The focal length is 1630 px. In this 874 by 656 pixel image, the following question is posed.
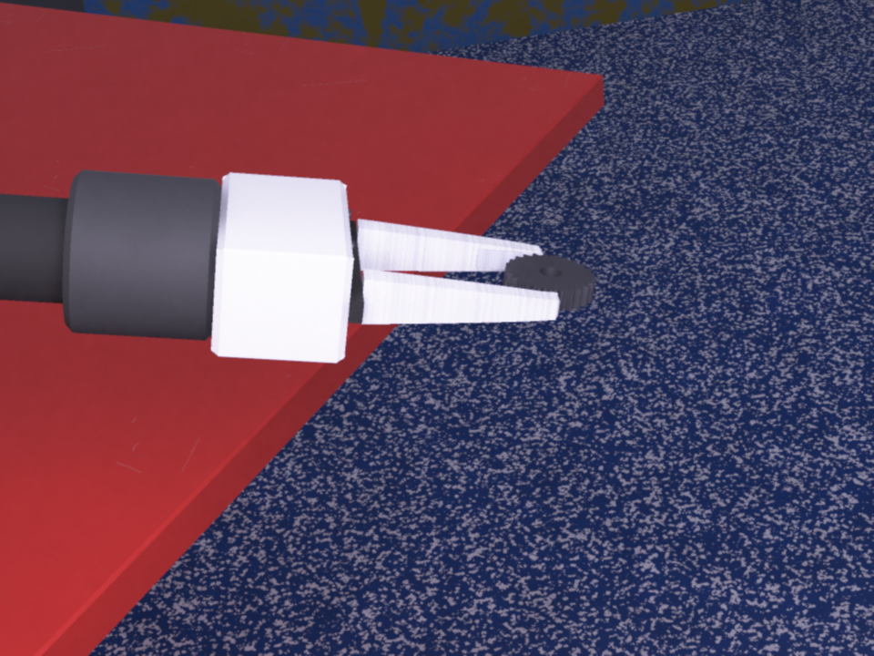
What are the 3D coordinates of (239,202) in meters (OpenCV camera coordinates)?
(-0.085, -0.054, 0.702)

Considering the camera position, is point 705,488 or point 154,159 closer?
point 154,159

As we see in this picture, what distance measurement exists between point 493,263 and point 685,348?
64.63 inches

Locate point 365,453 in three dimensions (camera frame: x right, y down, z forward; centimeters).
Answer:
(-9.6, 16.8, 219.4)

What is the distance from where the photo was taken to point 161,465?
940 mm

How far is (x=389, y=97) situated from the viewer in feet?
4.445

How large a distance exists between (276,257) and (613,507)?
4.735 ft

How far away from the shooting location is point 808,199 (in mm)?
2693

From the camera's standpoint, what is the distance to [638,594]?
1.911 meters

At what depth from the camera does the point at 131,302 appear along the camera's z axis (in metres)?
0.673

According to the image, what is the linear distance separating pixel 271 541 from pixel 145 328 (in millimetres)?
1393

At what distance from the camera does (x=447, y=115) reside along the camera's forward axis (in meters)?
1.316

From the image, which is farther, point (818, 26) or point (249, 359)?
point (818, 26)

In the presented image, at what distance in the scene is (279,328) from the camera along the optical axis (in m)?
0.674

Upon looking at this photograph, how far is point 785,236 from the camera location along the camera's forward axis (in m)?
2.597

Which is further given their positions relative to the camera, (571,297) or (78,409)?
(78,409)

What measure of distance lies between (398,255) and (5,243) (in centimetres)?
17.3
